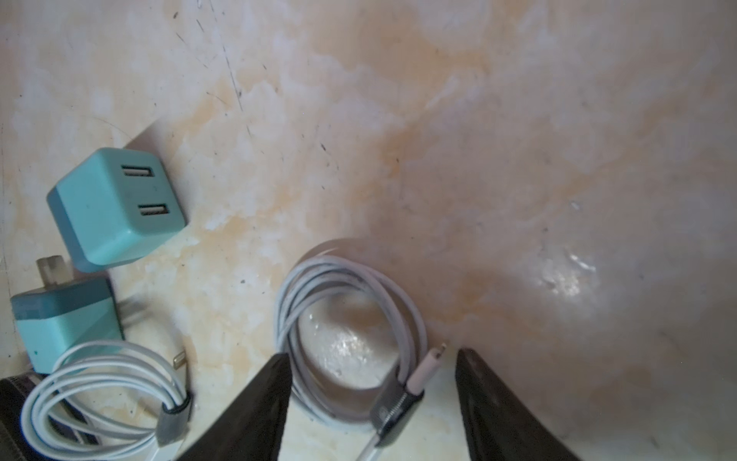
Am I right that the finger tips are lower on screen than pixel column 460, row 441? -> no
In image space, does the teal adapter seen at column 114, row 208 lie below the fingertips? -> no
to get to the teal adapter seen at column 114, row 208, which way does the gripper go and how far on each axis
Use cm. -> left: 11.2, up: 4.5, forward: 4.0
